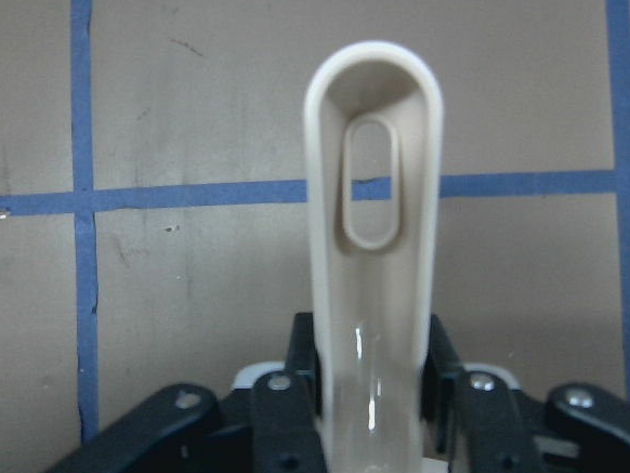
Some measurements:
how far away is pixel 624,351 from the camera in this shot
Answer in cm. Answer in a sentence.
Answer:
Pixel 624,351 sits 19.9 centimetres from the camera.
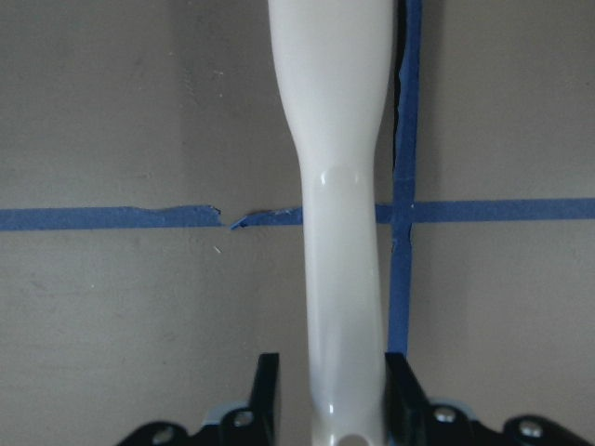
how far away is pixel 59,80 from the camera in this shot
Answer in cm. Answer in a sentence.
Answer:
Pixel 59,80 sits 18.0 centimetres from the camera.
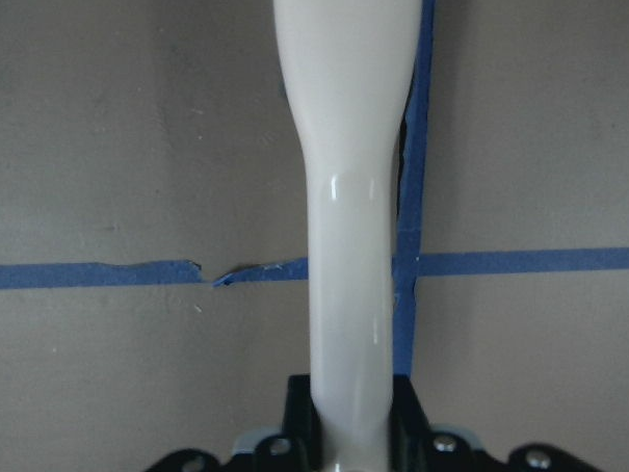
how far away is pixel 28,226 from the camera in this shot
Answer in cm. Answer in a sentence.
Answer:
Pixel 28,226 sits 18.1 centimetres from the camera.
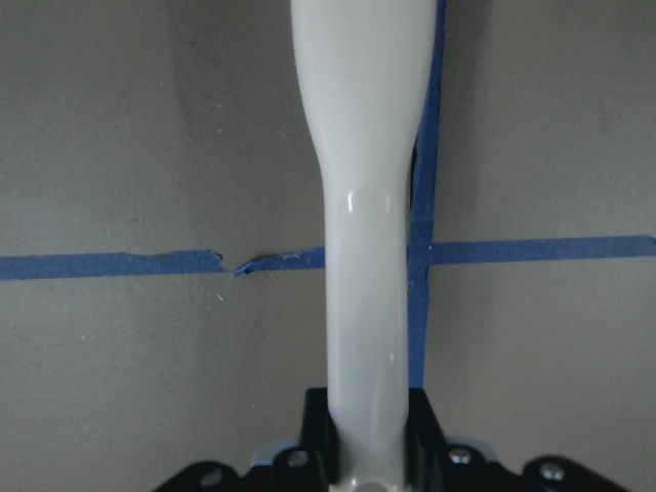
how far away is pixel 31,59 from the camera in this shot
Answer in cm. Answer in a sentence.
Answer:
Pixel 31,59 sits 16.8 centimetres from the camera.
